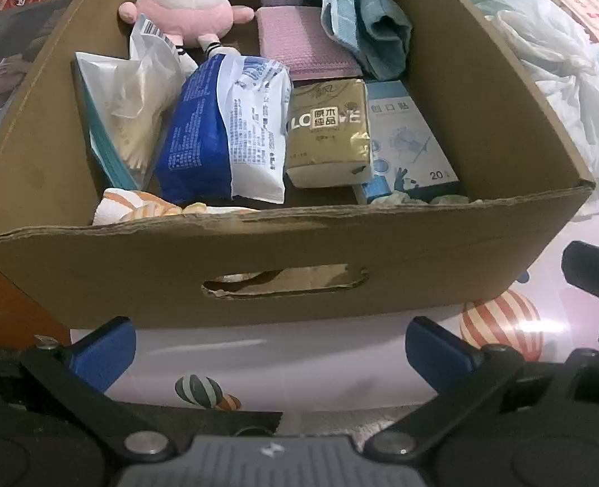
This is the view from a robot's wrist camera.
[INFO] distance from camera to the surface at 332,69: 34 centimeters.
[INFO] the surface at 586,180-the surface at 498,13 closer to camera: The surface at 586,180.
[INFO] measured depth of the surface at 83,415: 6 centimeters.
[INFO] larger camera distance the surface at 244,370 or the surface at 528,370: The surface at 244,370.
